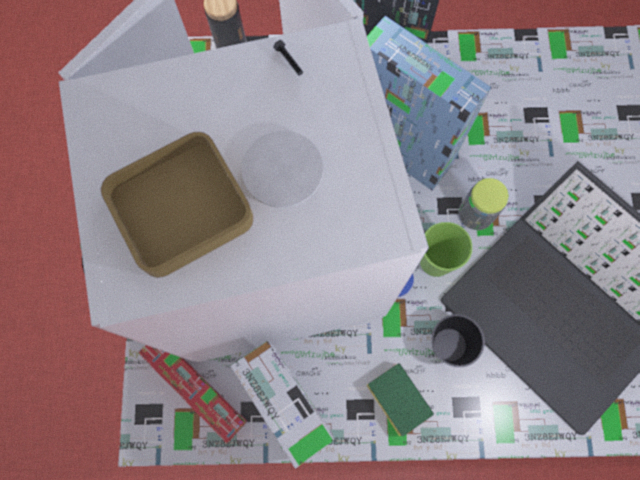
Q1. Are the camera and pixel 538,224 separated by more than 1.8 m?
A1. No

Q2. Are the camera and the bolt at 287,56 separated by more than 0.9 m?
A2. No

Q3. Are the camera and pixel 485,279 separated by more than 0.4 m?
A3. Yes

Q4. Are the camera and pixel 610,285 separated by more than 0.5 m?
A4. Yes

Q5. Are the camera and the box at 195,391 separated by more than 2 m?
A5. No

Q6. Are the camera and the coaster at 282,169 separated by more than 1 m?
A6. No

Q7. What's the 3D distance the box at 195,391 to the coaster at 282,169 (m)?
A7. 0.526

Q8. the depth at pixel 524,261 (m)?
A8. 1.105

